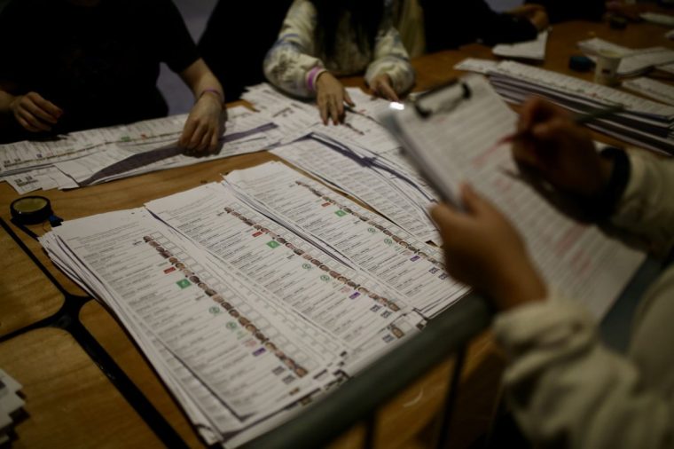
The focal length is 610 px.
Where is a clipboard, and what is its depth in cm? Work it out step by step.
Position in the image: (440, 129)
Endpoints: (417, 167), (486, 80)
Size in pixels = √((486 - 417)² + (167 - 80)²) = 111 px
Actual size ≈ 12.5 cm
Distance from the camera = focal length · actual size / size in pixels = 610 · 12.5 / 111 = 68.7 cm
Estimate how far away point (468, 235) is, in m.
0.653
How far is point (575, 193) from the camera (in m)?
0.774
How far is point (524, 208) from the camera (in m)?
0.707
